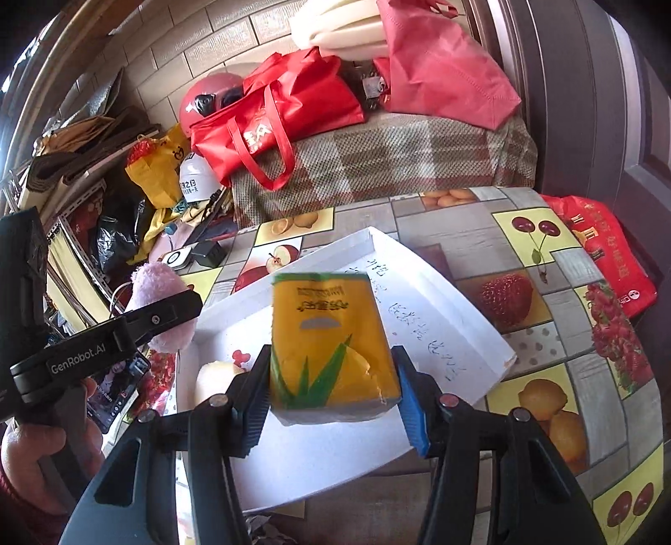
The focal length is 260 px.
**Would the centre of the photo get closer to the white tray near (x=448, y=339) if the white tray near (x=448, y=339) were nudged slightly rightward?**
no

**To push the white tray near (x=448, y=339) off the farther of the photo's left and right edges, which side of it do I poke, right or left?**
right

